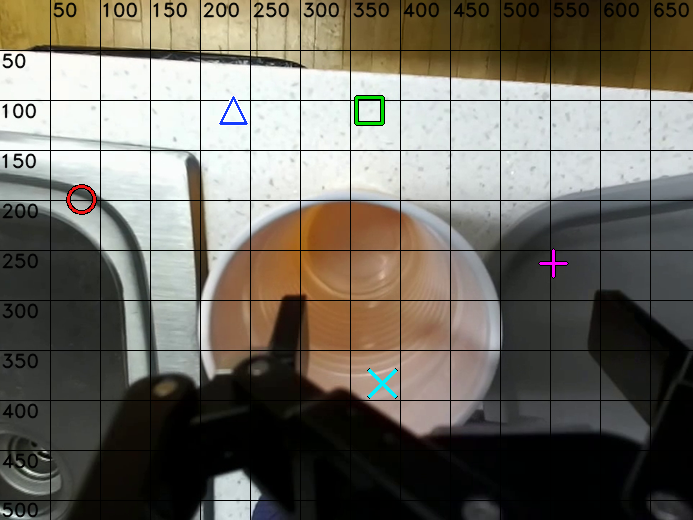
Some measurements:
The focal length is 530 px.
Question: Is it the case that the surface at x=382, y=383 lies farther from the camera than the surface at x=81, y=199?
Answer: no

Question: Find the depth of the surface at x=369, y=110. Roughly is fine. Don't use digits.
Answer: two hundred fifty-six millimetres

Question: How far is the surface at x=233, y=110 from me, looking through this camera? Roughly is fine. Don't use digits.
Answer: two hundred sixty millimetres

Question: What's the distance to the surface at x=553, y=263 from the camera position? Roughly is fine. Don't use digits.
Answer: two hundred seventy millimetres

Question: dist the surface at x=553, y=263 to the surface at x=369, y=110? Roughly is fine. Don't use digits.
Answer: one hundred twenty-two millimetres

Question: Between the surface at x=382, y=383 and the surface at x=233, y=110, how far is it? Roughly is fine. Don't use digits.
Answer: one hundred fifty millimetres

